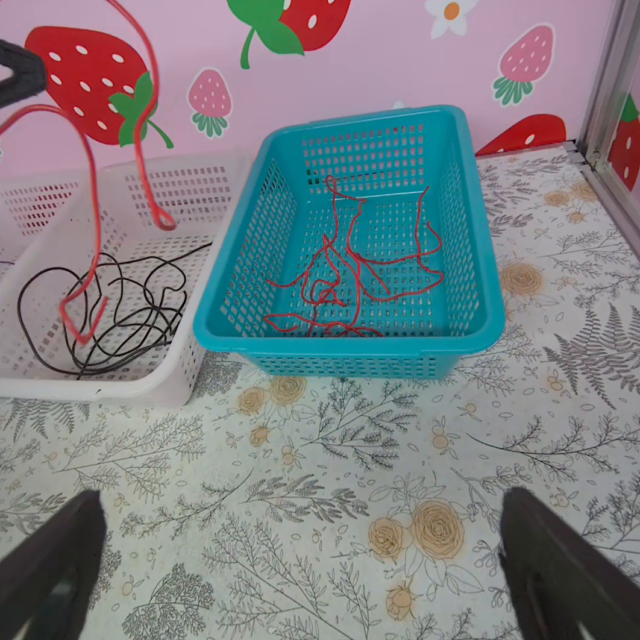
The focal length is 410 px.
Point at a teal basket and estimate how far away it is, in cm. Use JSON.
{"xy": [388, 155], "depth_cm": 55.6}
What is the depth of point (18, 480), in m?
0.428
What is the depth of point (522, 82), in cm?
55.9
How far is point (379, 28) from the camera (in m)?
0.527
